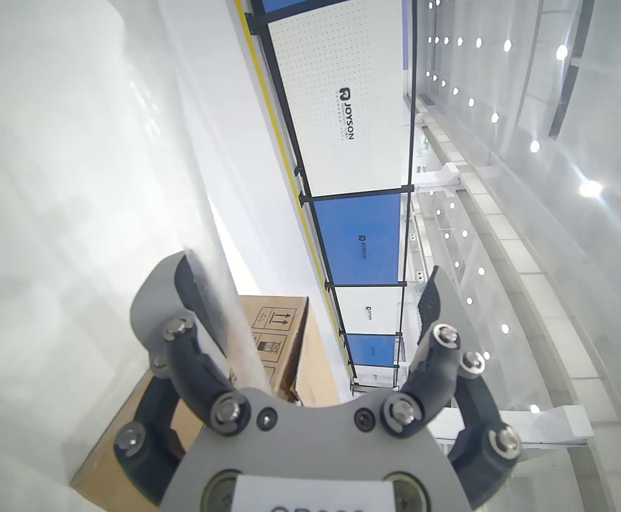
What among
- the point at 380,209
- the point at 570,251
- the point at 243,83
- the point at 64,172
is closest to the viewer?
the point at 64,172

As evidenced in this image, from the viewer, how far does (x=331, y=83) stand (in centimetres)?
177.7

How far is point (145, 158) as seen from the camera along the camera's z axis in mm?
255

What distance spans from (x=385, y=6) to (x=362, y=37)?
0.22 meters

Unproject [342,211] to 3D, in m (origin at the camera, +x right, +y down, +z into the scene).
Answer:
(0.285, -0.498, 2.611)

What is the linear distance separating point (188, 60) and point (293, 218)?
145.8 centimetres

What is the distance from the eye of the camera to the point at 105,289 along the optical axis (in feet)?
0.71

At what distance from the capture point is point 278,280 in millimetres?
1962

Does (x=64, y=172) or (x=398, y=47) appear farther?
(x=398, y=47)

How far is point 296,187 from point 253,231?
1.03 m

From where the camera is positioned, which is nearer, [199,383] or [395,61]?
[199,383]

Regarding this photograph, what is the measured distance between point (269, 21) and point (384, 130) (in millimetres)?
1171

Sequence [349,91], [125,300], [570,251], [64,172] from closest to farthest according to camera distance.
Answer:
[64,172] < [125,300] < [349,91] < [570,251]

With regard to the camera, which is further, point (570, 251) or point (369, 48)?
point (570, 251)

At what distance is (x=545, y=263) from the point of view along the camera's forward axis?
7831 millimetres

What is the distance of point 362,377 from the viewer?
5754 millimetres

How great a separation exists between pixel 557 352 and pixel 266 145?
30.816ft

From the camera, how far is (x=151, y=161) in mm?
262

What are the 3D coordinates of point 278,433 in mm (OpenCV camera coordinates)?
(-11, 52, 65)

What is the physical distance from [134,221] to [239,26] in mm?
1952

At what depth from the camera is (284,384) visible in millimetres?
223

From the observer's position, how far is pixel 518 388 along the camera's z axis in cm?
702.1

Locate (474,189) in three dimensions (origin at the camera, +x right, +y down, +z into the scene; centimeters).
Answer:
(727.8, -307.0, 1054.9)
